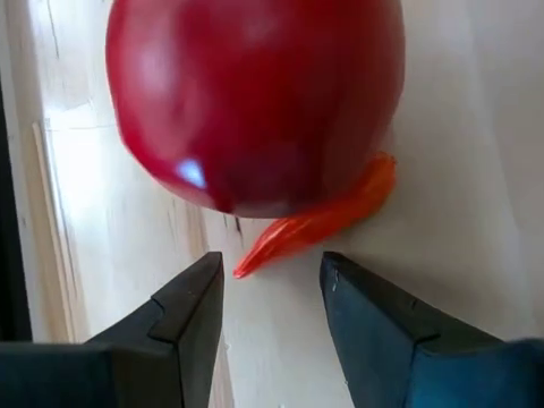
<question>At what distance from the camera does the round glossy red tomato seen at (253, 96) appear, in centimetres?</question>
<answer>6.0 centimetres.</answer>
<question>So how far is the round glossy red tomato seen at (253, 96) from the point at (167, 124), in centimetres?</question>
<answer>1.7 centimetres.</answer>
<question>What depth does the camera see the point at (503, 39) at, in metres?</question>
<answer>0.095 metres.</answer>
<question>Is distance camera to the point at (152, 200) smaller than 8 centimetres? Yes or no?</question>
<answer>No.</answer>
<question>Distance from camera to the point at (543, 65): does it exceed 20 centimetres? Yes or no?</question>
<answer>No.</answer>
